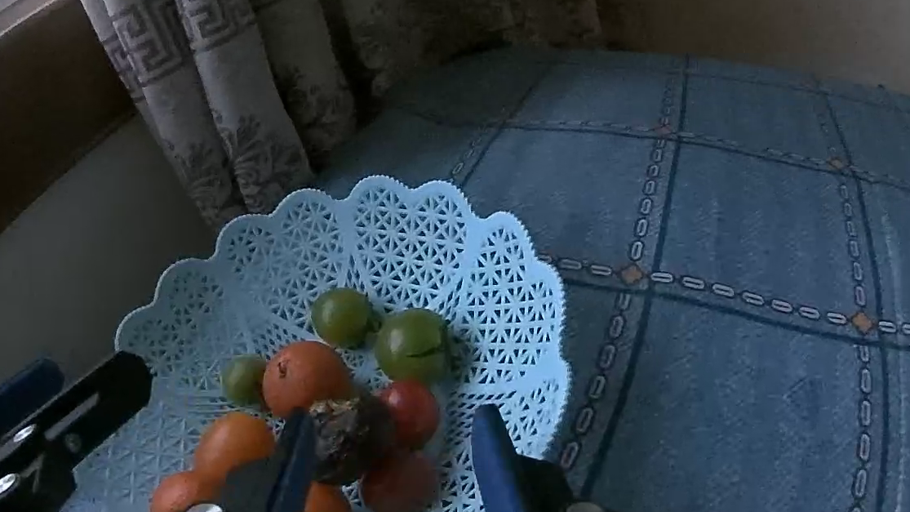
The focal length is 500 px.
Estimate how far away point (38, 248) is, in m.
0.29
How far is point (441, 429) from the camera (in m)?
0.21
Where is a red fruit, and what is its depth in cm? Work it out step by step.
Location: (412, 407)
Endpoints: (400, 381), (426, 442)
Apparent size = √((426 − 400)² + (442 − 381)²) = 66 px
True size ≈ 2.7 cm
Depth = focal length × true size / apparent size = 500 × 2.7 / 66 = 20.5 cm
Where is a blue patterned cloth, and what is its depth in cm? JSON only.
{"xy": [806, 340], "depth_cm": 16.8}
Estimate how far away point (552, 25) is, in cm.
62.4
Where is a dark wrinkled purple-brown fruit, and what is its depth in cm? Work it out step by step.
Location: (353, 432)
Endpoints: (349, 399), (356, 479)
Apparent size = √((356 − 349)² + (479 − 399)²) = 80 px
True size ≈ 2.8 cm
Depth = focal length × true size / apparent size = 500 × 2.8 / 80 = 17.5 cm
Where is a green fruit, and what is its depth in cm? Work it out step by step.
Location: (412, 347)
Endpoints: (375, 346), (449, 346)
Apparent size = 449 − 375 = 74 px
True size ≈ 3.2 cm
Depth = focal length × true size / apparent size = 500 × 3.2 / 74 = 21.6 cm
